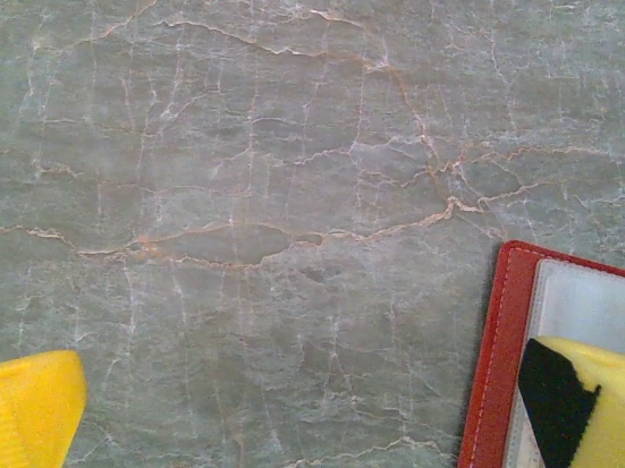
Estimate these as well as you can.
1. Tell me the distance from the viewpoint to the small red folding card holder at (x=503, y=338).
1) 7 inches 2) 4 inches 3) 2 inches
1)
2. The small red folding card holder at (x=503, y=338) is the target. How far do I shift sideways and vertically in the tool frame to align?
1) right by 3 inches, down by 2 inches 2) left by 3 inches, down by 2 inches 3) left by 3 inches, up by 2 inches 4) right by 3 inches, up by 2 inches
1)
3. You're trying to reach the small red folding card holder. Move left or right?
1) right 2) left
1)
